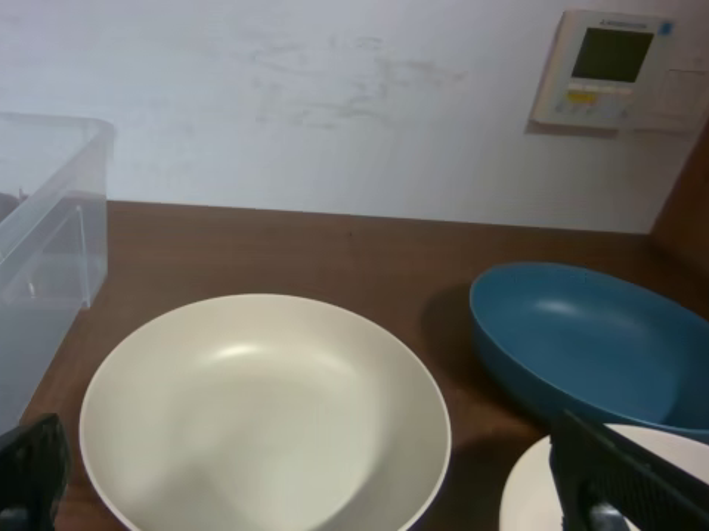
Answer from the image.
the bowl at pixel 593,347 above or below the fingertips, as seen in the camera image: above
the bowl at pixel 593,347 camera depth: 42.0 centimetres
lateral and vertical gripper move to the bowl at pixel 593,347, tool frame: right 25.8 centimetres; down 17.0 centimetres
